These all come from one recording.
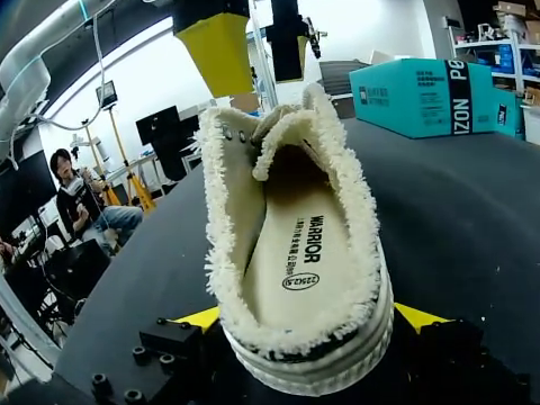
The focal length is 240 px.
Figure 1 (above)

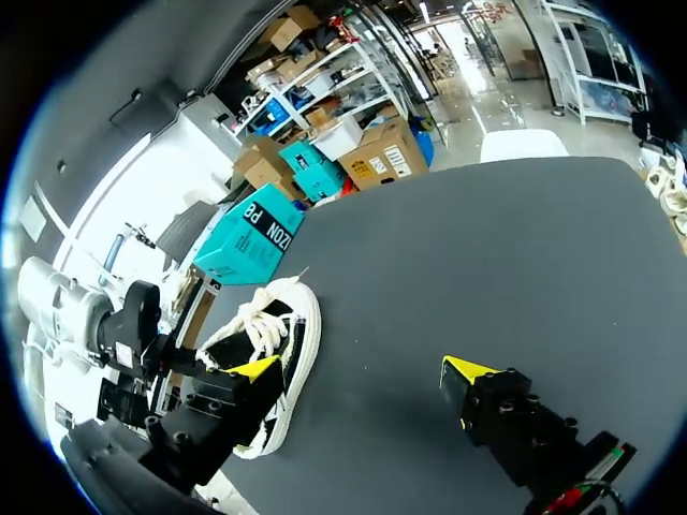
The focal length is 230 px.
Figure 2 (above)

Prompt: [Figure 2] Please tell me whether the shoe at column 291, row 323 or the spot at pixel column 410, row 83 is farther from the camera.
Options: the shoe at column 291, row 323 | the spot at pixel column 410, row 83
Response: the spot at pixel column 410, row 83

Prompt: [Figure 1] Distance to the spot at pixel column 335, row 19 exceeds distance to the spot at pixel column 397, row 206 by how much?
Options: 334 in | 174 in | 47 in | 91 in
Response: 91 in

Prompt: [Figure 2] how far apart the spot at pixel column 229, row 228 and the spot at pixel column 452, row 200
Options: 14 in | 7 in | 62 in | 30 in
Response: 30 in

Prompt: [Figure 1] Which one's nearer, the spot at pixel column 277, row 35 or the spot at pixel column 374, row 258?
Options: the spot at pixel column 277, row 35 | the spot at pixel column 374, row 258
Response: the spot at pixel column 374, row 258

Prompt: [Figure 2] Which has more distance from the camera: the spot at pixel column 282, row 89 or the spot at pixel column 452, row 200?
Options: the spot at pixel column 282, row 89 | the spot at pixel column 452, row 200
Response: the spot at pixel column 282, row 89

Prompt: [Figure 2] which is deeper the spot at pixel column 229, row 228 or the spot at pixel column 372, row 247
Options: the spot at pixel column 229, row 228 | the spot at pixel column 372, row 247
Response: the spot at pixel column 229, row 228

